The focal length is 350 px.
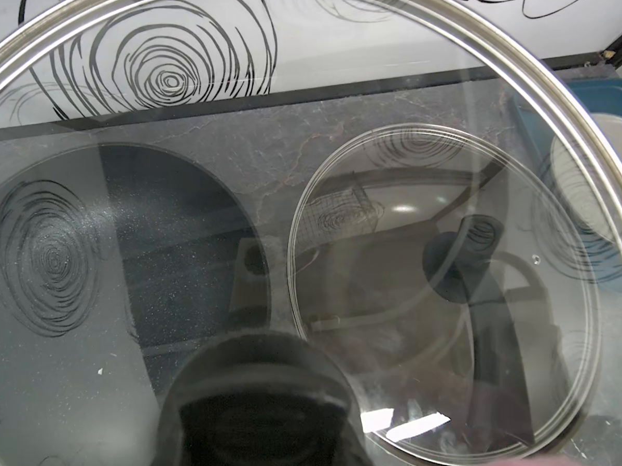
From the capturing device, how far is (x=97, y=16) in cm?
13.2

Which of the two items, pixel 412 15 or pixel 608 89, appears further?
pixel 608 89

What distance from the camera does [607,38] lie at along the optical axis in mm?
650

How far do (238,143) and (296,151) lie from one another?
7.9 cm

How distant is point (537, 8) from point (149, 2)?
0.60m

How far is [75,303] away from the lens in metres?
0.34

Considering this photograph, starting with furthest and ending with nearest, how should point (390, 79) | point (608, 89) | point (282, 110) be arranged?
point (608, 89)
point (390, 79)
point (282, 110)

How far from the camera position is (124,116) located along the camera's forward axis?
454 millimetres

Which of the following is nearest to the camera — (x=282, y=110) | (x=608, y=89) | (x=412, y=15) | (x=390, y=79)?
(x=412, y=15)

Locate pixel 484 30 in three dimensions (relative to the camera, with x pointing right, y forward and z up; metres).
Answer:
(0.063, 0.138, 0.071)

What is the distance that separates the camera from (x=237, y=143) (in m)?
0.46

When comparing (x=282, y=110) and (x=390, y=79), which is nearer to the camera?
(x=282, y=110)

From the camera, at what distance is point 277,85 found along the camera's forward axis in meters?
0.52

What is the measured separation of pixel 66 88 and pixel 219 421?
504 millimetres

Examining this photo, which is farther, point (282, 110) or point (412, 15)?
point (282, 110)

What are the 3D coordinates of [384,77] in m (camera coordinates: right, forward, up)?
(0.110, 0.557, 0.228)

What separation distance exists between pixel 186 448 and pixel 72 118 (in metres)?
0.51

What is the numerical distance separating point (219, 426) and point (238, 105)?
492 mm

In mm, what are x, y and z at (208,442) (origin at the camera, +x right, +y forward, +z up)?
(-23, 75, -43)

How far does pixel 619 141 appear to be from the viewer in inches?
22.48

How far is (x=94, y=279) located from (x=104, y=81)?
250 millimetres

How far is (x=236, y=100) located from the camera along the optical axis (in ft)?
1.65

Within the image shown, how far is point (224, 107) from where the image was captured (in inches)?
19.49
